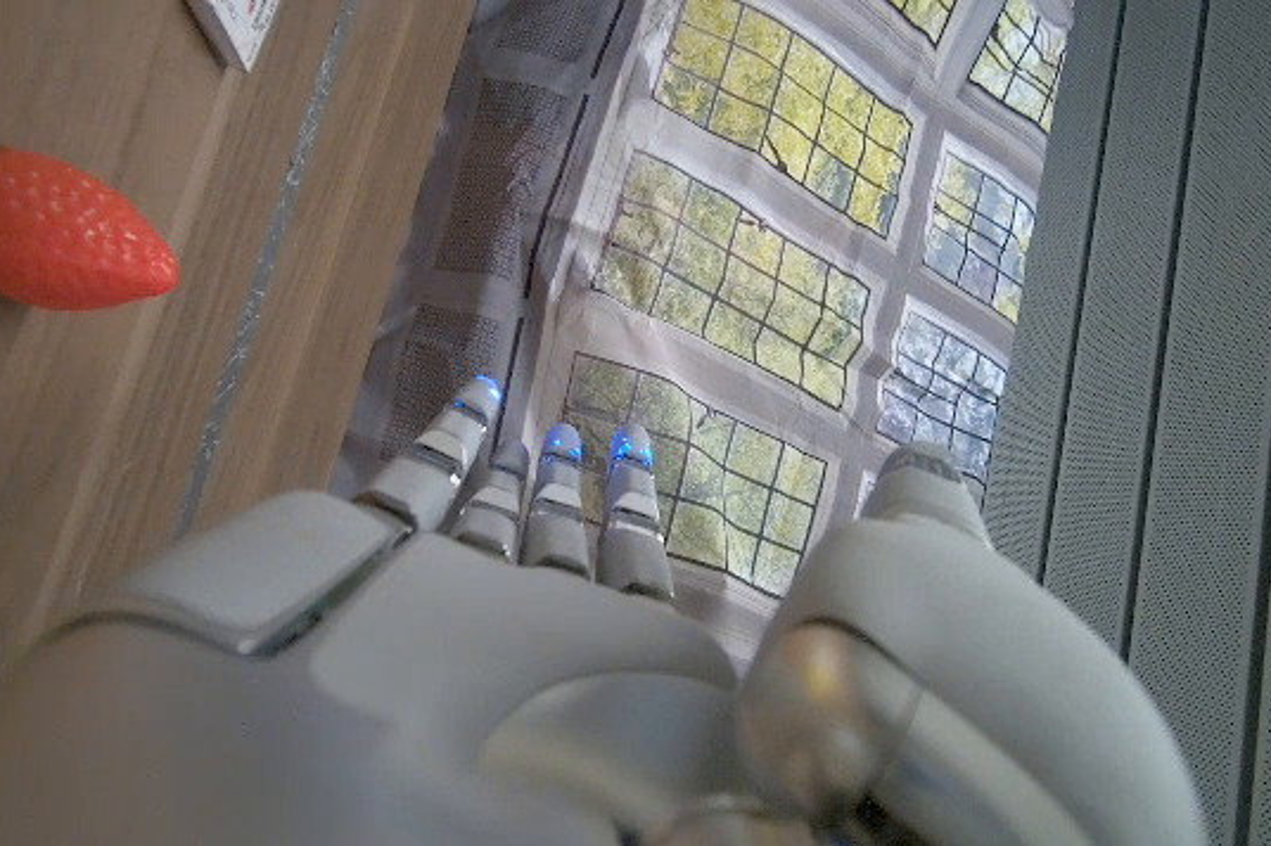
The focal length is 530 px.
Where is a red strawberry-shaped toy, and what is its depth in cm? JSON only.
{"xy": [55, 231], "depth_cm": 14.8}
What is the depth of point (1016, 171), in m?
0.765
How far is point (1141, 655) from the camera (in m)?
1.094
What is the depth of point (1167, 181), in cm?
125.9
